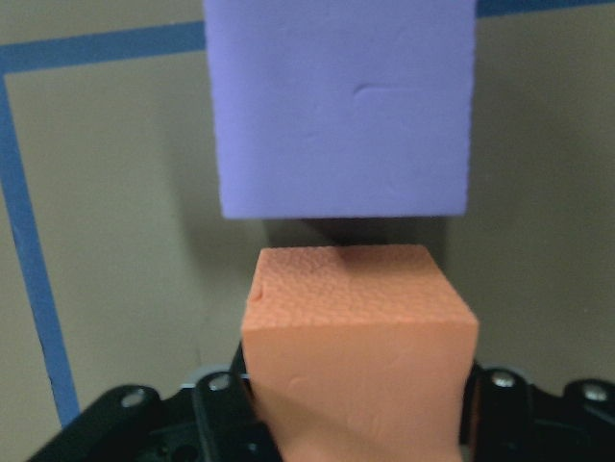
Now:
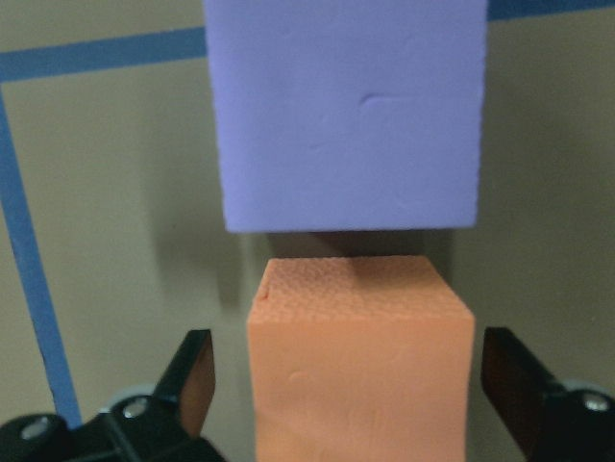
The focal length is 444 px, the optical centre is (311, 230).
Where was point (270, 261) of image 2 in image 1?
[262, 251]
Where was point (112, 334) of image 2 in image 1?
[110, 322]
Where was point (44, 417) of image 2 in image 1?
on the gripper
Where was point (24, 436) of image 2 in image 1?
on the gripper
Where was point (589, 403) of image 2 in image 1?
on the gripper
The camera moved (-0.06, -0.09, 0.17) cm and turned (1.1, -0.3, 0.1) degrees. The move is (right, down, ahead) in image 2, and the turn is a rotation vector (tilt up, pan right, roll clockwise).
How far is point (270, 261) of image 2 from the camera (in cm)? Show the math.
Same point in image 1: (262, 251)
Lens distortion: small
Without the rotation = (262, 251) rotated by (-1.1, 0.3, -0.1) degrees = (264, 260)
Shift in x = 264 - 270 = -6 px, too small to triangulate
Depth ≈ 17.2 cm
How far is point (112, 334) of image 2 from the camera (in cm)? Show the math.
Same point in image 1: (110, 322)
Lens distortion: small
Without the rotation = (110, 322) rotated by (-1.1, 0.3, -0.1) degrees = (112, 331)
Shift in y = 331 - 334 = -3 px, too small to triangulate
Depth ≈ 18.3 cm
